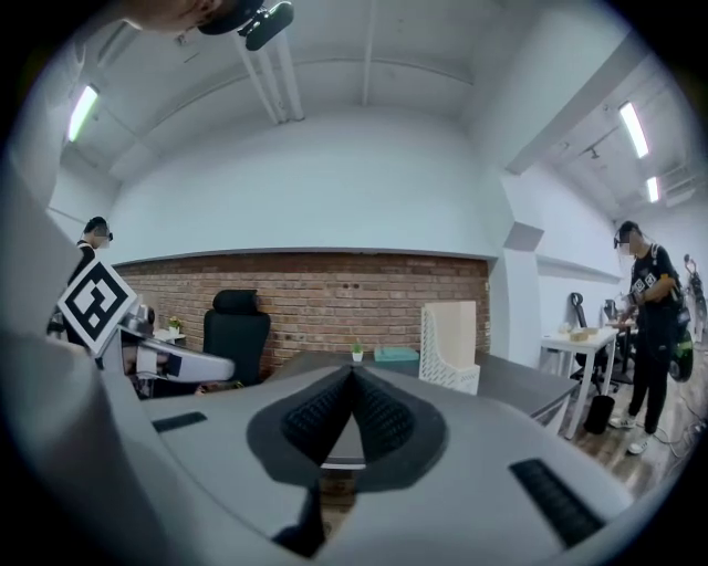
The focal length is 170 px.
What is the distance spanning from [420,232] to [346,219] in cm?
49.3

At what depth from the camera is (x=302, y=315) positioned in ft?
3.525

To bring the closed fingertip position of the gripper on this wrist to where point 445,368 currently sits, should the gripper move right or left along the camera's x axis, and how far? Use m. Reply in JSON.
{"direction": "right", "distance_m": 0.298}

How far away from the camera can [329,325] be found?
1071mm

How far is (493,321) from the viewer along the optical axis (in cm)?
108.1

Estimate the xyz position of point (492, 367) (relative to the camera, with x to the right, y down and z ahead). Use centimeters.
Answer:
(67.4, 41.4, 63.5)

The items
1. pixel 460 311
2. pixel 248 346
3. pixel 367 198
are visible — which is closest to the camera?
pixel 460 311

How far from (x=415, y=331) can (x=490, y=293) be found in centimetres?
72.7

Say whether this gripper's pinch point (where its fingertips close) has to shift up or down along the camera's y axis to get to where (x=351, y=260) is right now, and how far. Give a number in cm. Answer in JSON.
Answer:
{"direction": "up", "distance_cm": 21.4}

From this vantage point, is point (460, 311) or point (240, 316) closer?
point (460, 311)

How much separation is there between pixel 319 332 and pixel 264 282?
20.51 inches

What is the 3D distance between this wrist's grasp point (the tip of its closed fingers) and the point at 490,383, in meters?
0.756

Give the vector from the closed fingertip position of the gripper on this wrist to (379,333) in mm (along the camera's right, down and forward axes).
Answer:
(165, 276, 968)

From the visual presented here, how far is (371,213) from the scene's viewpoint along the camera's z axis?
104.0cm

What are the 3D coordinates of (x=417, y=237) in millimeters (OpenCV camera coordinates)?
(400, -305, 1030)

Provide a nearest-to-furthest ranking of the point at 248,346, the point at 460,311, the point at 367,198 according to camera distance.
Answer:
the point at 460,311 < the point at 248,346 < the point at 367,198

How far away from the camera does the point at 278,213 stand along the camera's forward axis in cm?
102.3

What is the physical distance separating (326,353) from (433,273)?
91.3 centimetres

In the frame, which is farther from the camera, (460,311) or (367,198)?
(367,198)

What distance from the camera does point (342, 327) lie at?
1.072 m

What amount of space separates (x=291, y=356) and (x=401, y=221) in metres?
1.163

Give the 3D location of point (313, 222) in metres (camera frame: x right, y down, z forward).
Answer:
(-0.274, -0.394, 1.020)

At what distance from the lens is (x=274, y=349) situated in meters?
1.038

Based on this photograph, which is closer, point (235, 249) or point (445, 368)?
point (445, 368)

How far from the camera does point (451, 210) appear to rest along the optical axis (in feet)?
3.504

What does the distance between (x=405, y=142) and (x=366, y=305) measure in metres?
1.406

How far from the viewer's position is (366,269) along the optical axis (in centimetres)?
112.7
